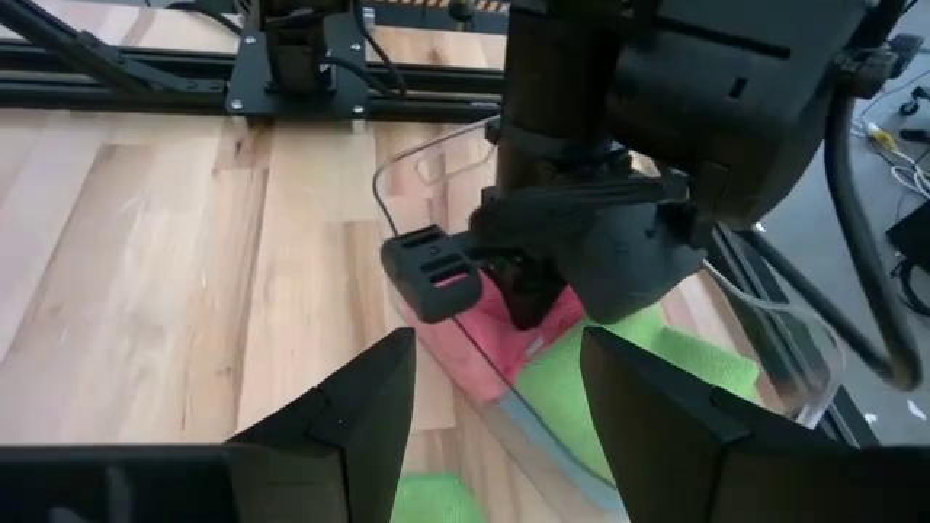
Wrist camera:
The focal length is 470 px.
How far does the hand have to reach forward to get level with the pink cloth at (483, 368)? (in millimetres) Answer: approximately 185 mm
